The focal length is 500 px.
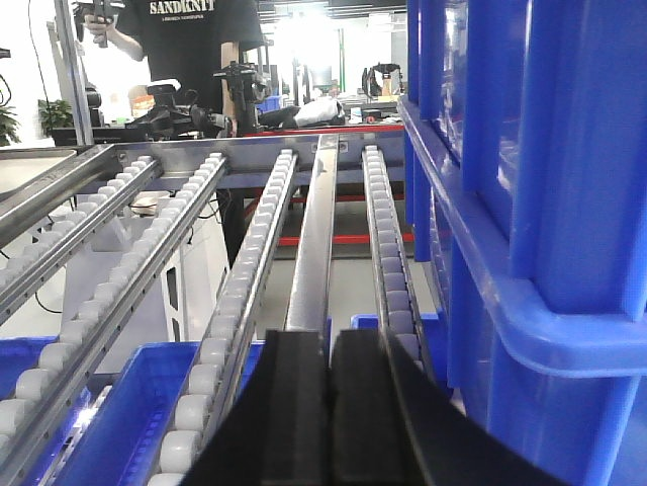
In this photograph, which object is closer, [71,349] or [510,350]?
[510,350]

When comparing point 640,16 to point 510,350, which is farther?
point 510,350

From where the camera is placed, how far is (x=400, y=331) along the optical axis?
0.480 m

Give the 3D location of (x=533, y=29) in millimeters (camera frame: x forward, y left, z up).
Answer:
(182, -76, 71)

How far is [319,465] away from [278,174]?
0.863 m

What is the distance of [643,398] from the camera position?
17.1 cm

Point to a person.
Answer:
[191, 39]

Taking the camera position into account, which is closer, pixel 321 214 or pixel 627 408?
pixel 627 408

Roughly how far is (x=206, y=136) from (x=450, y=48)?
0.948 metres

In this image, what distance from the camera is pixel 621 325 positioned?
0.180 meters

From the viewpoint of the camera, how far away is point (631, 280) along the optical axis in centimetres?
18.0

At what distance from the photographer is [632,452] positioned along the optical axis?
214mm

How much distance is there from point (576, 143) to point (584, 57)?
0.095 ft

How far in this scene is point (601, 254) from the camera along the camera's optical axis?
7.25 inches

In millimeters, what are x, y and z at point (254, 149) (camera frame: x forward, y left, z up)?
(1004, 138, 156)

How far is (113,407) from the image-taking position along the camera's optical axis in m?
0.982

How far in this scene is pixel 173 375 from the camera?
3.661 feet
